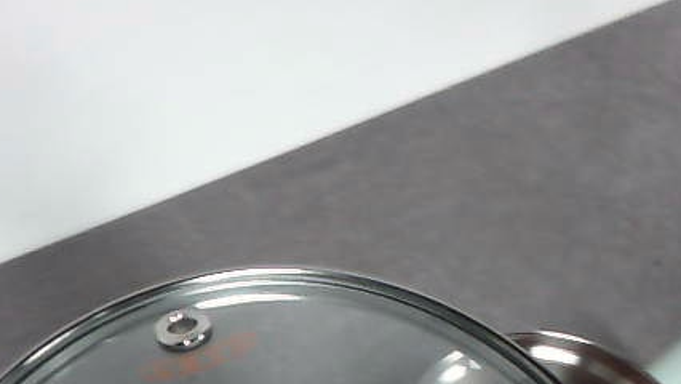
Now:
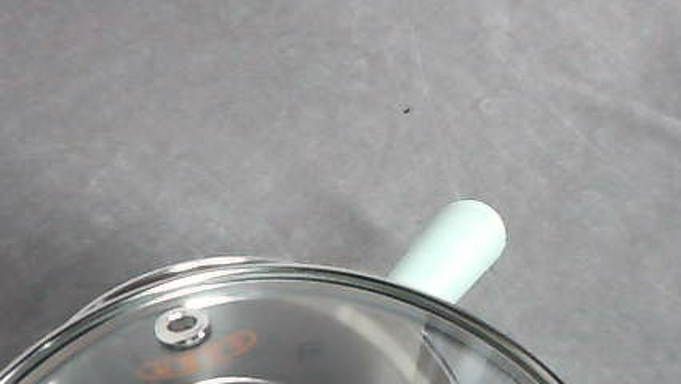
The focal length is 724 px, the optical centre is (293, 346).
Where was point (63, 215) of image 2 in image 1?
hidden
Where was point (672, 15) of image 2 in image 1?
out of view
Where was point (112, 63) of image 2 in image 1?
[437, 202]
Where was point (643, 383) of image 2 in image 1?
out of view
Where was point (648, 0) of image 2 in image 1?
out of view
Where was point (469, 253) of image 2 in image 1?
out of view
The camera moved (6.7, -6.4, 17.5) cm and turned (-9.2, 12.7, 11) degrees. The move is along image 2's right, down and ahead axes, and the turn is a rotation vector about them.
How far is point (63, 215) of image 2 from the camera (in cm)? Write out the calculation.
In image 1: hidden, so can't triangulate
Depth ≈ 42.5 cm
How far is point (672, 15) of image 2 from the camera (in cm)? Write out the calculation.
In image 1: out of view, so can't triangulate
Depth ≈ 56.6 cm
